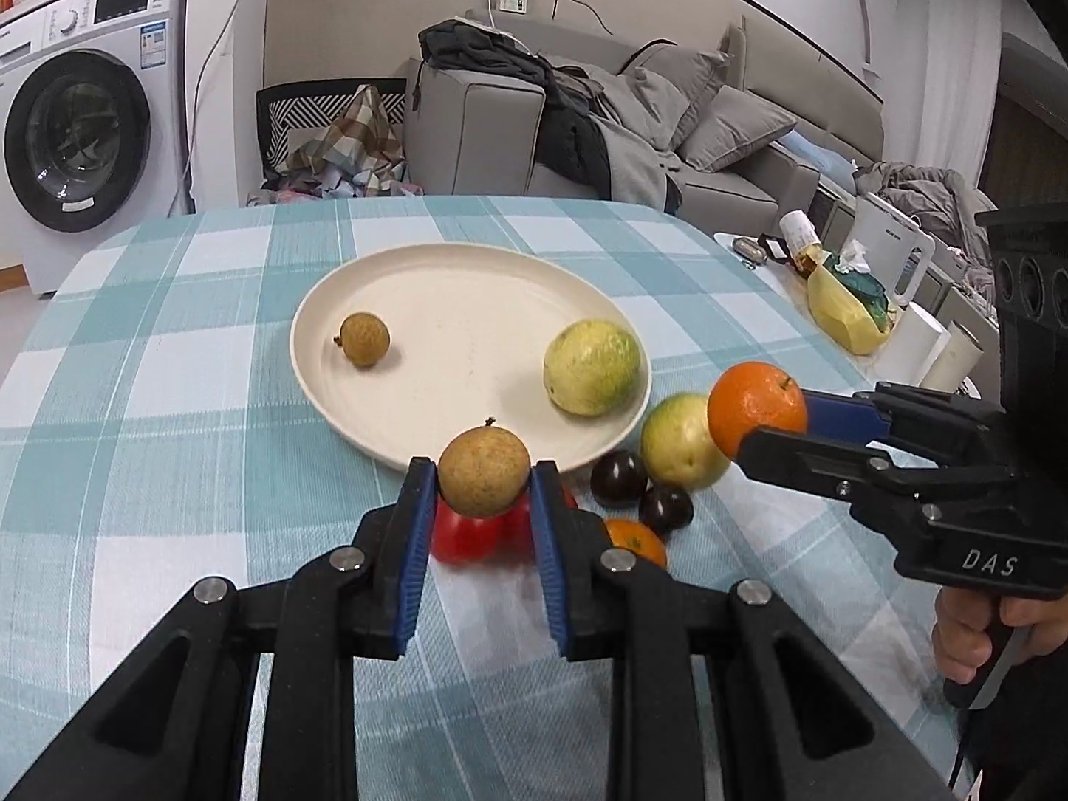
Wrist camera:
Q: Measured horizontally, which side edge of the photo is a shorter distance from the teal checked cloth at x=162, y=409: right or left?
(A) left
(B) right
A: (A)
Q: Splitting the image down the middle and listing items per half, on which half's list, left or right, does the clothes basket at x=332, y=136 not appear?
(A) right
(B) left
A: (A)
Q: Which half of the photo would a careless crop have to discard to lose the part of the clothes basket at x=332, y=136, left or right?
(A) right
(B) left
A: (B)
